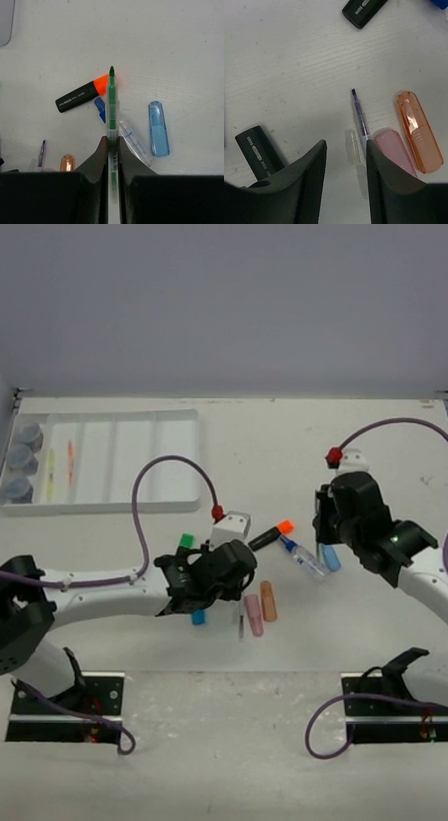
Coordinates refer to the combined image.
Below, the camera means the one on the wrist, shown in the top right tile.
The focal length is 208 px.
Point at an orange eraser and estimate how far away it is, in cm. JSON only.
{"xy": [419, 131], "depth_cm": 20.0}
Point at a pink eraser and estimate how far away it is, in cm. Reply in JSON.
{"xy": [393, 151], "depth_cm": 19.8}
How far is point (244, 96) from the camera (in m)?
0.187
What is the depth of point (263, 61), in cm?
18.6
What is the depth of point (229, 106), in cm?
18.7
